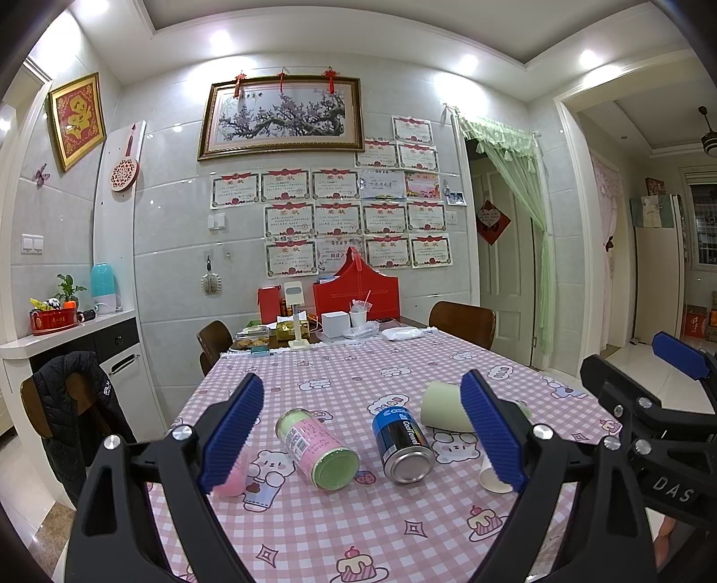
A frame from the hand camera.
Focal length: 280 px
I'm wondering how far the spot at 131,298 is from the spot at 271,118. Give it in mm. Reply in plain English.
The spot at 271,118 and the spot at 131,298 sit about 1310 millimetres from each other.
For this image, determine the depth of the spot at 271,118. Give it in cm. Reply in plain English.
The camera is separated from the spot at 271,118 by 128.1 centimetres.
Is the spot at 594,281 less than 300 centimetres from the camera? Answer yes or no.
Yes.
